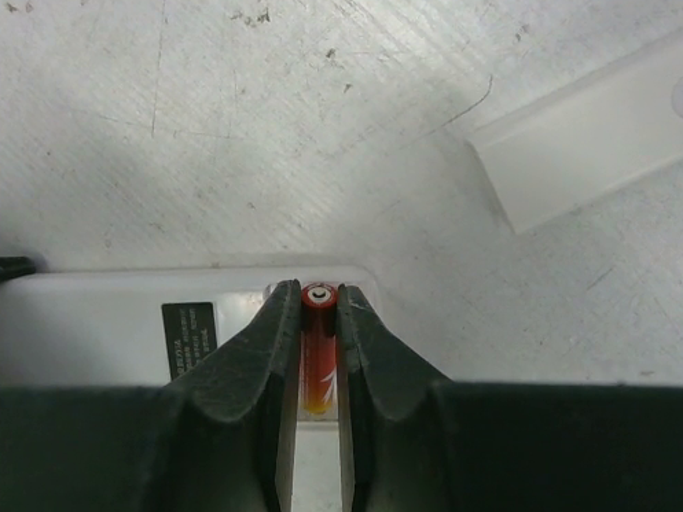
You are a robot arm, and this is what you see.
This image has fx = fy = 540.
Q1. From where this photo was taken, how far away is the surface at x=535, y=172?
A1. 5.6 inches

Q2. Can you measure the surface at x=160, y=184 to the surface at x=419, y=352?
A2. 4.1 inches

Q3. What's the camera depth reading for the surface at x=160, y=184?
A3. 7.1 inches

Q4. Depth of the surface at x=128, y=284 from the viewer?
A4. 7.0 inches

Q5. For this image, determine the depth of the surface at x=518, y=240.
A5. 6.8 inches

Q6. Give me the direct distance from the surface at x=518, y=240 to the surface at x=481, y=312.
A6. 1.0 inches

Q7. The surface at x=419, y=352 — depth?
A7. 7.3 inches

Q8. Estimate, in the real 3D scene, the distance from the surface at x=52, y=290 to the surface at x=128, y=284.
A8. 1.0 inches

